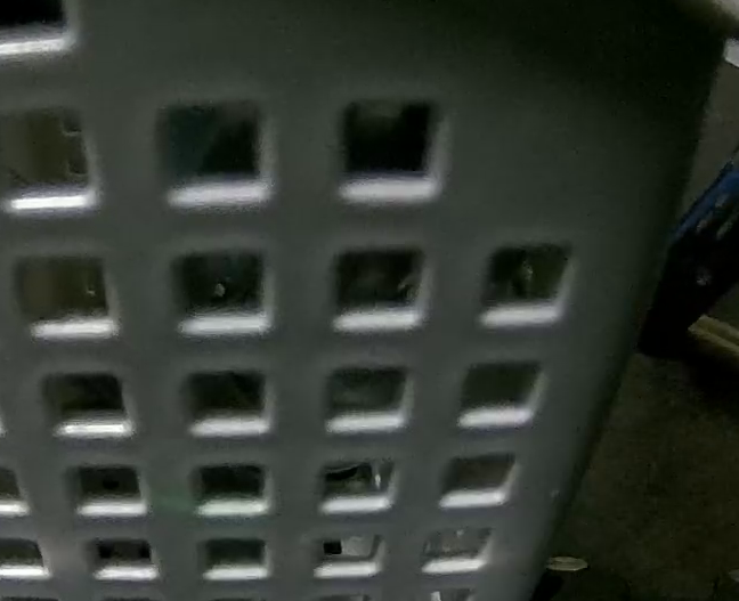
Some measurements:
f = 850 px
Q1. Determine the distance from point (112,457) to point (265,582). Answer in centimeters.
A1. 2.0 centimeters

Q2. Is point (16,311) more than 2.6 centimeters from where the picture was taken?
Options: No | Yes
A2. Yes

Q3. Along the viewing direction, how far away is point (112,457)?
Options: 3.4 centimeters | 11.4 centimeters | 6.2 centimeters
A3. 6.2 centimeters

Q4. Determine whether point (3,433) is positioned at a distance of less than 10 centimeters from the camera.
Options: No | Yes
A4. Yes

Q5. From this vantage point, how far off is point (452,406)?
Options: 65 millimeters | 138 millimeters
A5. 65 millimeters

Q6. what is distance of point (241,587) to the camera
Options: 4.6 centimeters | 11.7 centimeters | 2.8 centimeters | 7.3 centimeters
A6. 7.3 centimeters

